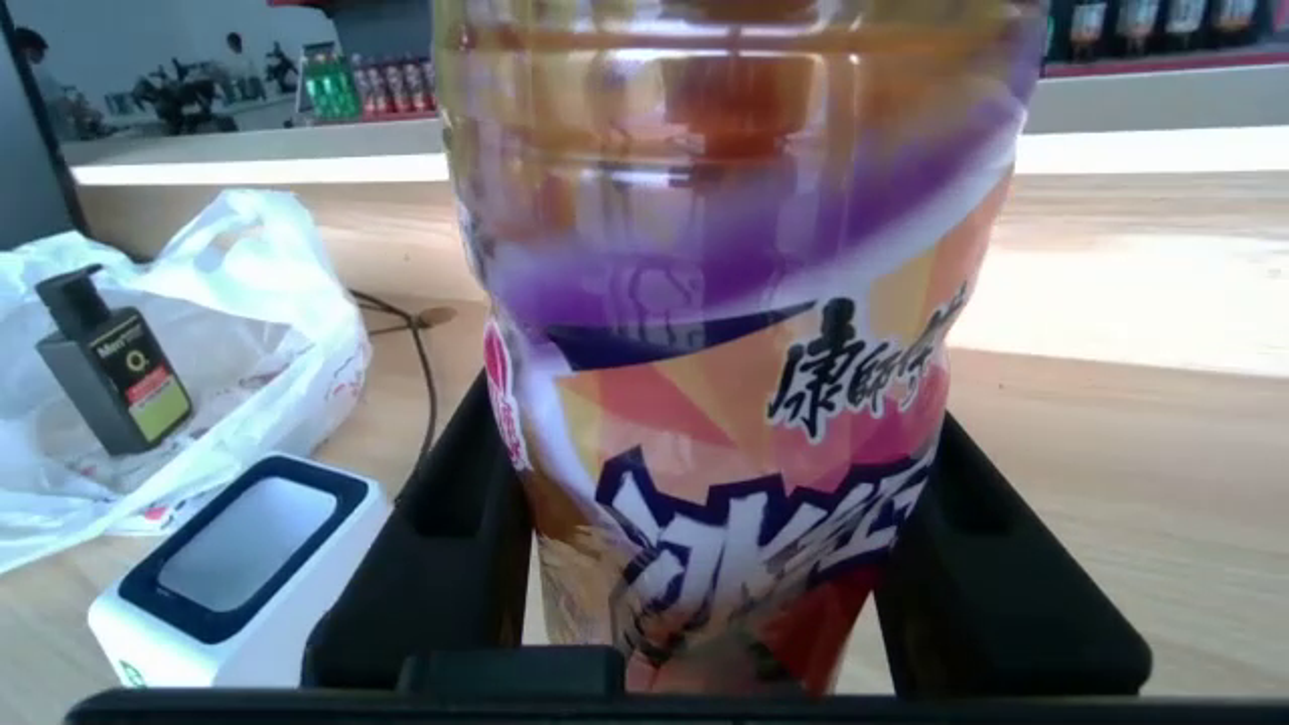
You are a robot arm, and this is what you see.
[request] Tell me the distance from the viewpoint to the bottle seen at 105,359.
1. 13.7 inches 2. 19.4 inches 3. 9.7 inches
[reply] 2
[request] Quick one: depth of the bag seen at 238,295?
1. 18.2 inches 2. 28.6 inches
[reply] 1
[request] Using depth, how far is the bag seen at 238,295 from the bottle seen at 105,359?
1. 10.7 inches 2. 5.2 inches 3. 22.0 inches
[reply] 2
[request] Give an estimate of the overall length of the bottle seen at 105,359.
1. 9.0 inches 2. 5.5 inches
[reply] 2
